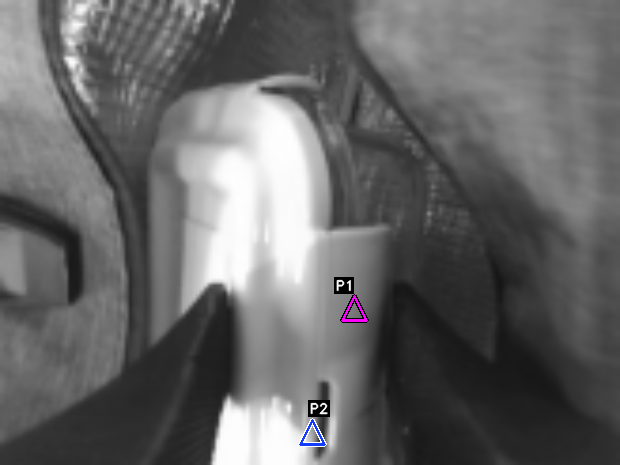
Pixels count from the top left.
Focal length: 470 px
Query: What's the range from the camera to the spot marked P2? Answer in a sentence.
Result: From the lens, the spot marked P2 is about 9.8cm away.
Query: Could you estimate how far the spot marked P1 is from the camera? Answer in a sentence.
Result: From the lens, the spot marked P1 is about 10.0cm away.
